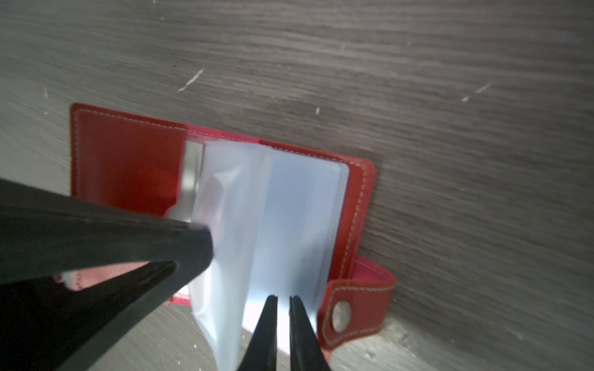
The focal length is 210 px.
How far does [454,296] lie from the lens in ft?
0.28

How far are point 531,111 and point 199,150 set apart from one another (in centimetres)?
12.9

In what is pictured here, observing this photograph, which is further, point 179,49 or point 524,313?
point 179,49

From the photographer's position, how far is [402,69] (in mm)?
83

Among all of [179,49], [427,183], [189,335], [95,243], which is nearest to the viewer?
[95,243]

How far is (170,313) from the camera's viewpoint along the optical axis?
157mm

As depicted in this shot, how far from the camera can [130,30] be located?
14.2 centimetres

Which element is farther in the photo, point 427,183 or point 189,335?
point 189,335

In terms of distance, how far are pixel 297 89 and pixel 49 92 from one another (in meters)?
0.25

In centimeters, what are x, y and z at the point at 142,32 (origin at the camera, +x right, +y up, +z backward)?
(-9.8, 9.5, -13.8)

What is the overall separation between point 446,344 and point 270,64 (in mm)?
141

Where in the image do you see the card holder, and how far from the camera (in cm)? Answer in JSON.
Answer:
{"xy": [129, 161], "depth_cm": 9.6}

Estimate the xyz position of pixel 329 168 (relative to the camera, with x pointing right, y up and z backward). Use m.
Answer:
(0.017, 0.007, -0.091)

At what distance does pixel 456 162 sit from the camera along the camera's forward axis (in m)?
0.08

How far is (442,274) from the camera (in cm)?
8.5

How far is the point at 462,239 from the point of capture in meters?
0.08

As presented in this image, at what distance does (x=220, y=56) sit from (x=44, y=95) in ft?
0.70

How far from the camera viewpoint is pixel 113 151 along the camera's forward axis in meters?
0.09
